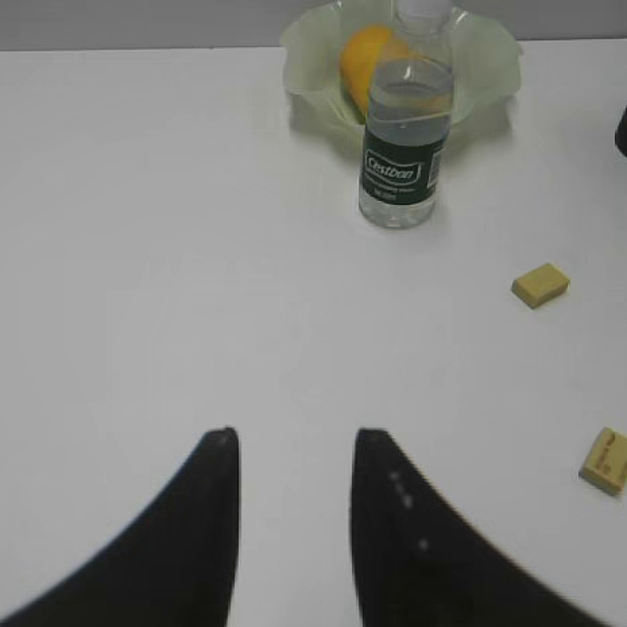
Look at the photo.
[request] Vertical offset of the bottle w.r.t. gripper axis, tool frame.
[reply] Around 0.053 m up, I think.
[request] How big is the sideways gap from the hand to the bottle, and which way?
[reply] Close to 0.080 m right.
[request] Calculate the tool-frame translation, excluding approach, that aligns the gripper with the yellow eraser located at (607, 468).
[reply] The in-plane displacement from the gripper axis to the yellow eraser located at (607, 468) amounts to 0.175 m right and 0.143 m down.
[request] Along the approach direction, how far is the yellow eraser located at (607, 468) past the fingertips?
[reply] The yellow eraser located at (607, 468) is 0.206 m ahead.
